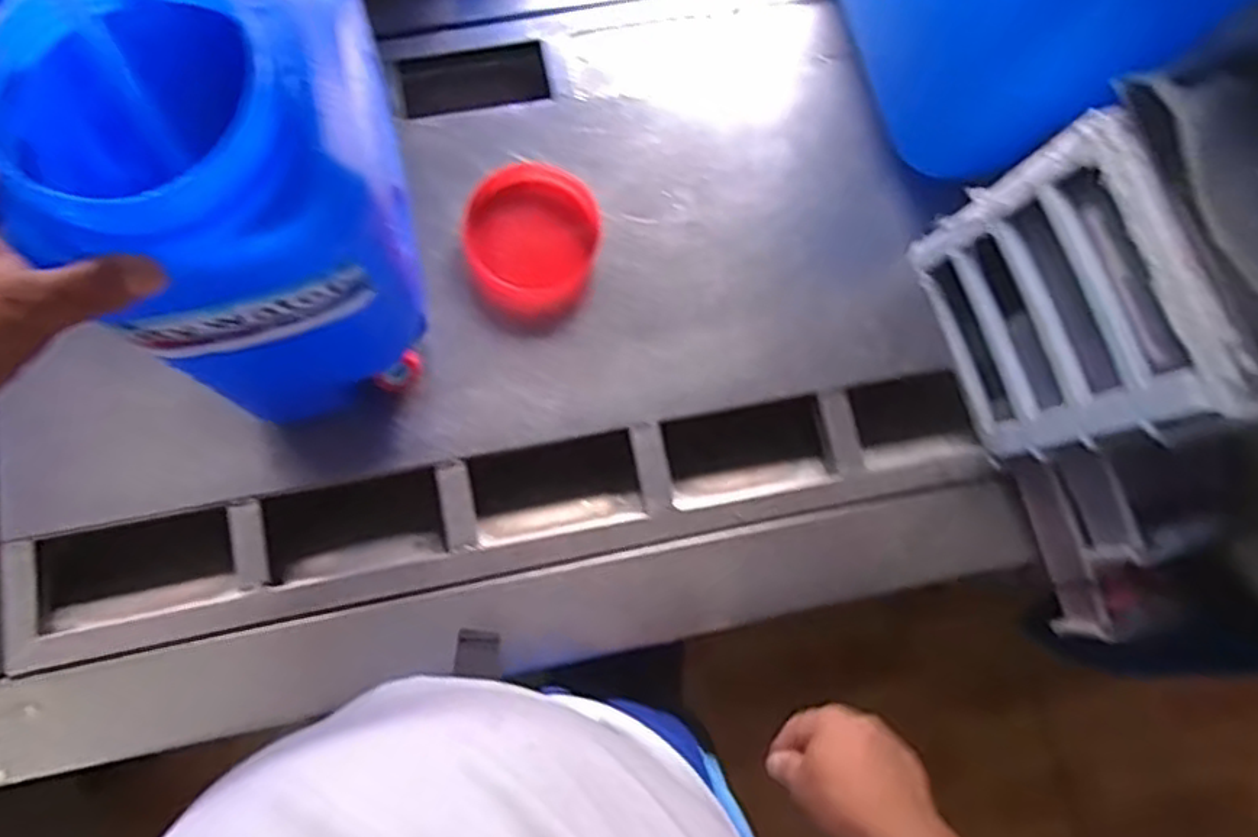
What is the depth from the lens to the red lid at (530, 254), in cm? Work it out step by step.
Edge pixels: (530, 161), (530, 327)
Physical size across the view ≈ 15.1 cm
Size in the image = 327 - 161 = 166 px
Focal length ≈ 840 px
Depth = focal length * physical size / size in the image = 840 * 15.1 / 166 = 76.4 cm
